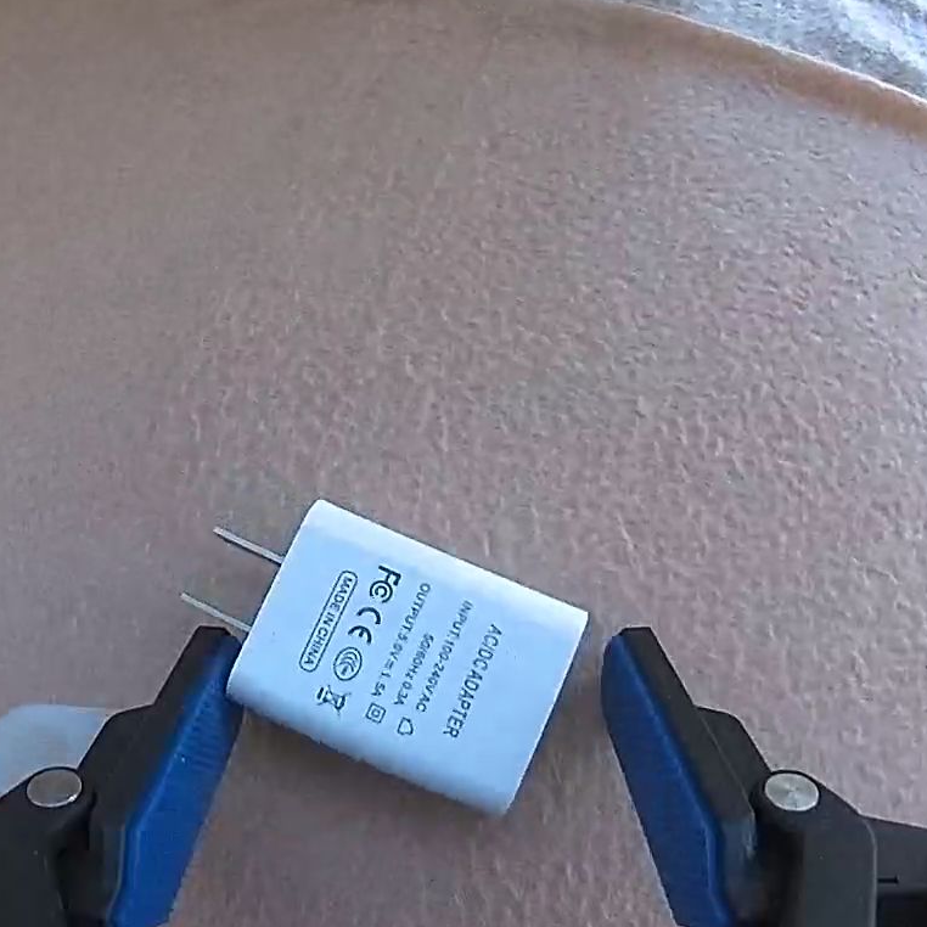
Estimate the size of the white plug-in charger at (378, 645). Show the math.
Physical size ≈ 4.7 cm
Endpoints: (266, 598), (548, 718)
Size in the image = √((548 − 266)² + (718 − 598)²) = 306 px
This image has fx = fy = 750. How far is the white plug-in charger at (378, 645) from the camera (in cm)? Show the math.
Distance = focal length × physical size ÷ size in the image = 750 × 4.7 ÷ 306 = 11.5 cm
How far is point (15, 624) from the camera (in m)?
0.141
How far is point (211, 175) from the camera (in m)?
0.175
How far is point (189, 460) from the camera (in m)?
0.150
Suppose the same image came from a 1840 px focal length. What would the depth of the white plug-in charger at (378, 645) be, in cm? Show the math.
Distance = focal length × physical size ÷ size in the image = 1840 × 4.7 ÷ 306 = 28.3 cm
